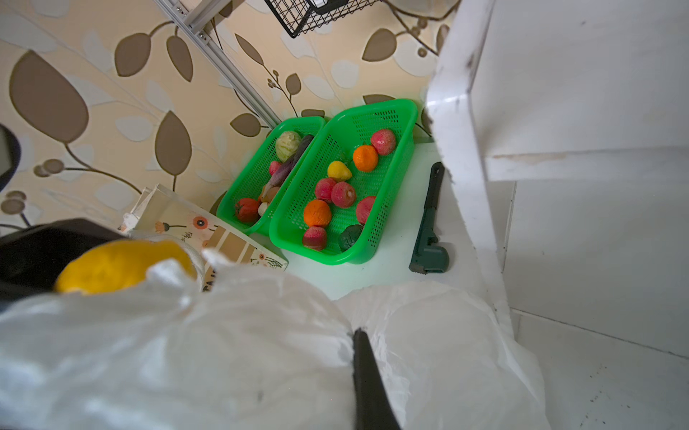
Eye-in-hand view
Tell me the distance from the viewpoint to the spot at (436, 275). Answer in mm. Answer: 397 millimeters.
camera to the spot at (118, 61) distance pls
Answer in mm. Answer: 542 millimeters.
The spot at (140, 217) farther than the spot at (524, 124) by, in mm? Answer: 329 millimeters.
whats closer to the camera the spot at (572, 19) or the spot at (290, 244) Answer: The spot at (572, 19).
